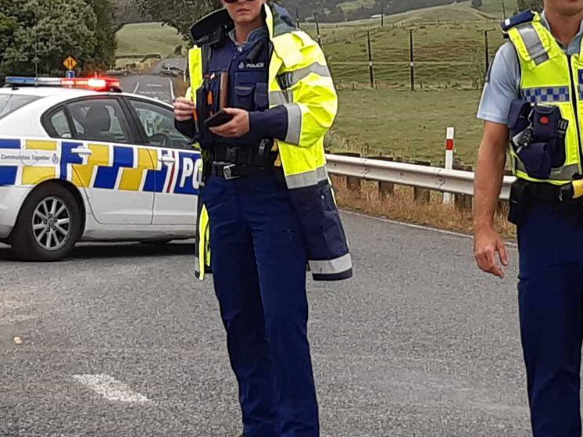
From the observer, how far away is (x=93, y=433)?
580 cm

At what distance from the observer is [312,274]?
536 centimetres

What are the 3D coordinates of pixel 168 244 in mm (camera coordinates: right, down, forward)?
(-1193, 248, 13616)

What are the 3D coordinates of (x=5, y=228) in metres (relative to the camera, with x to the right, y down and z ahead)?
(-2.32, 0.08, 11.42)

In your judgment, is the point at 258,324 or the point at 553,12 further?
the point at 258,324

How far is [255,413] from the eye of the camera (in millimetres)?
5472

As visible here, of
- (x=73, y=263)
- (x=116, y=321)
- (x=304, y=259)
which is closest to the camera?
(x=304, y=259)

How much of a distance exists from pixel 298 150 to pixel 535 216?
1.04 m

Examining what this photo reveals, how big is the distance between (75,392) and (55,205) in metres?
5.32

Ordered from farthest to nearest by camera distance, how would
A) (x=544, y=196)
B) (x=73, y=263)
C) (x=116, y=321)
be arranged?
(x=73, y=263), (x=116, y=321), (x=544, y=196)

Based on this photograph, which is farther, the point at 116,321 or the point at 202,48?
the point at 116,321

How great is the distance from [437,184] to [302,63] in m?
12.0

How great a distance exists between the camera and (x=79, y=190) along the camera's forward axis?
38.9 ft

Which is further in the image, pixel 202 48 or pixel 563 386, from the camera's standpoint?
pixel 202 48

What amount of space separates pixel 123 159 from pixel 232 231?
690cm

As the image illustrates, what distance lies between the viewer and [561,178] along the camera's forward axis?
4500 mm

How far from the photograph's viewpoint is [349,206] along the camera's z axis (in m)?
18.8

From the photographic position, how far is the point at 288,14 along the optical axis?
5.52m

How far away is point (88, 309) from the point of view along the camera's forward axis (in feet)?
30.3

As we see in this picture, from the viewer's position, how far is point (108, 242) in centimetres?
1308

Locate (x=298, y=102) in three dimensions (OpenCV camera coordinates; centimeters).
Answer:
(3, -44, 527)

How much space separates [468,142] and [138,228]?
3365 centimetres

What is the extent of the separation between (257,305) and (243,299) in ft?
0.23
